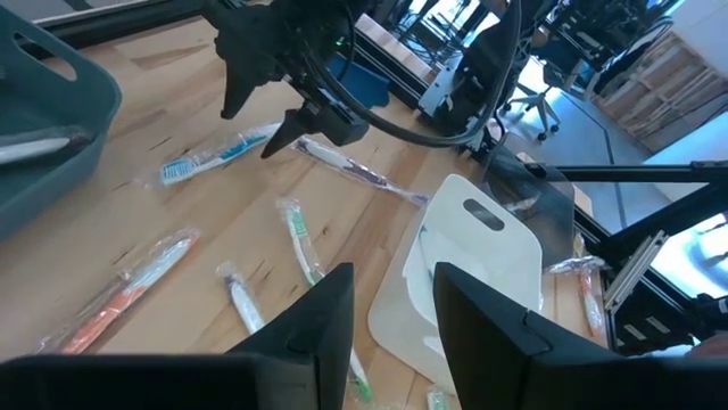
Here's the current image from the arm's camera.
Looking at the gripper, is the toothbrush at 183,169 off to its left or its right?
1) left 2) right
1
How far does the arm still need to advance before the fingertips are even with the toothbrush at 183,169?
1) 14.2 inches 2) 9.2 inches
2
